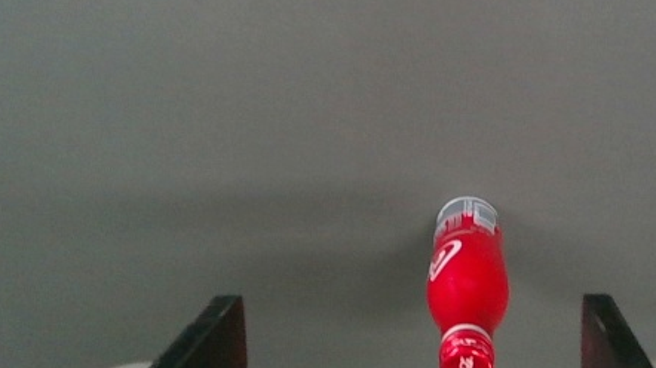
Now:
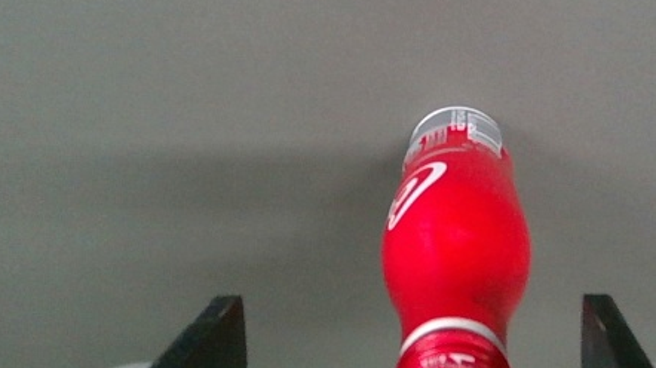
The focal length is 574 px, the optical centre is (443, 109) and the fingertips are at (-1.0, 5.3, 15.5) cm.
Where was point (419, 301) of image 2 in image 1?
[449, 317]
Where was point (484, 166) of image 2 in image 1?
[483, 241]
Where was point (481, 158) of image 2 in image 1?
[481, 236]
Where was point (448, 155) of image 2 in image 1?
[463, 235]
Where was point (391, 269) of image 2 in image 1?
[433, 302]
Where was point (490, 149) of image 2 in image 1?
[487, 229]
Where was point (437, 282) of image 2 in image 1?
[457, 308]
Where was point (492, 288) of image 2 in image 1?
[484, 313]
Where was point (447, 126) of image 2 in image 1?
[461, 214]
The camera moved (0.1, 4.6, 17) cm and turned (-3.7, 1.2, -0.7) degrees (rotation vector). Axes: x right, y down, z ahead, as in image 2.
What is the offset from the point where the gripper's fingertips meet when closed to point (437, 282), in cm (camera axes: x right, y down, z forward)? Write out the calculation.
Match in image 1: (457, 308)
Lens distortion: small, but there's too little parallax to triangulate reliably
Depth ≈ 16.3 cm
Right of the camera = (x − centre x) × depth ÷ focal length = (437 − 443) × 16.3 ÷ 574 = -0.2 cm
Down from the camera = (y − centre y) × depth ÷ focal length = (282 − 109) × 16.3 ÷ 574 = 4.9 cm
From the fingertips = (right, down, depth) − fingertips = (-0.2, 4.9, 16.3) − (-1.0, 5.3, 15.5) = (0.8, -0.4, 0.8) cm
Would the fingertips close on that exact spot? maybe
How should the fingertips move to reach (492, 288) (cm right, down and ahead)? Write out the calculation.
Match in image 1: (484, 313)
Lens distortion: small
With the camera's turn undone = (484, 313) rotated by (3.7, -1.2, 0.7) degrees = (469, 272)
Disparity in x = 469 − 492 = -23 px
Pixels from centre = 469 − 443 = 26 px
Depth = (focal length × move right − pixels from centre × move ahead) ÷ disparity = (574 × 0.1 − 26 × 17) ÷ (-23) = (57.4 − 442) ÷ (-23) = -384.6 ÷ (-23) = 16.7 cm
Right of the camera = (x − centre x) × depth ÷ focal length = (492 − 443) × 16.7 ÷ 574 = 1.4 cm
Down from the camera = (y − centre y) × depth ÷ focal length = (288 − 109) × 16.7 ÷ 574 = 5.2 cm
From the fingertips = (right, down, depth) − fingertips = (1.4, 5.2, 16.7) − (-1.0, 5.3, 15.5) = (2.4, -0.1, 1.2) cm
Would the fingertips close on that exact spot? maybe
